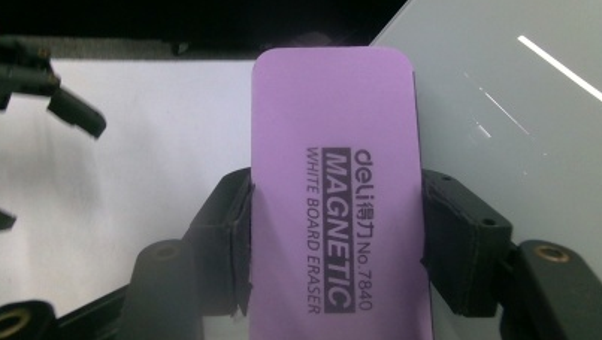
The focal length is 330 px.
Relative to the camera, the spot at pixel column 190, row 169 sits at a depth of 13.0 inches.
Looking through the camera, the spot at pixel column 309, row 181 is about 3.5 inches away.
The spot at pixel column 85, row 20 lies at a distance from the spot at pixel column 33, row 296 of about 55.8 inches.
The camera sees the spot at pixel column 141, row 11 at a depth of 51.4 inches.
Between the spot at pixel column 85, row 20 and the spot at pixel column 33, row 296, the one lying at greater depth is the spot at pixel column 85, row 20.
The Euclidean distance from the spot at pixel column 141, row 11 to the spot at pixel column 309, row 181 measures 59.8 inches.
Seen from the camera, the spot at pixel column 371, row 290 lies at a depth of 3.3 inches.
